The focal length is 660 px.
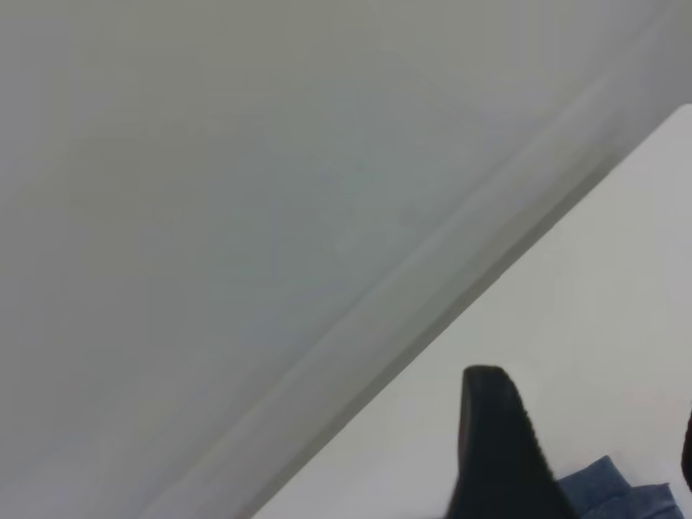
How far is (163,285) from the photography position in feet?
1.487

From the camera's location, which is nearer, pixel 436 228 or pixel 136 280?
pixel 136 280

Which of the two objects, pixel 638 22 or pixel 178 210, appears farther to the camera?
pixel 638 22

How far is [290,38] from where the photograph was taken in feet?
1.303

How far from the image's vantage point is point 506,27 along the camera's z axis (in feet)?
1.686

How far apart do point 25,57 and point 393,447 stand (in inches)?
16.40

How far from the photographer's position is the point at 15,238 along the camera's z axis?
0.379 metres

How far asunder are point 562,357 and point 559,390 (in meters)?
0.031

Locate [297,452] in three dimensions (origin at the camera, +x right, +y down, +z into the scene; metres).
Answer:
(-0.056, 0.187, 0.670)

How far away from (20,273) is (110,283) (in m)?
0.054

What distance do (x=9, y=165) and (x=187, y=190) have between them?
10.4 cm

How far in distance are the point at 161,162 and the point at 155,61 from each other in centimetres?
6.6

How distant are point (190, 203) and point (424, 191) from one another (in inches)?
8.52

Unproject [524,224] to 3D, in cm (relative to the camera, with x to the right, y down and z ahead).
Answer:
(18.1, -4.5, 70.0)

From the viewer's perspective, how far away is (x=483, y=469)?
9.0cm

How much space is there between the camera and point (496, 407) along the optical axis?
0.108 metres

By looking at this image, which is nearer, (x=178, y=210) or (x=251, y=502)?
(x=178, y=210)

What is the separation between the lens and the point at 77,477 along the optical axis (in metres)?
0.519

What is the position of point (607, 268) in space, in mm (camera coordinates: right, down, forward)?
(228, 1, 598)

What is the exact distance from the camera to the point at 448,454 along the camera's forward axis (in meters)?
0.566

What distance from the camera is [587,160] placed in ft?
2.295
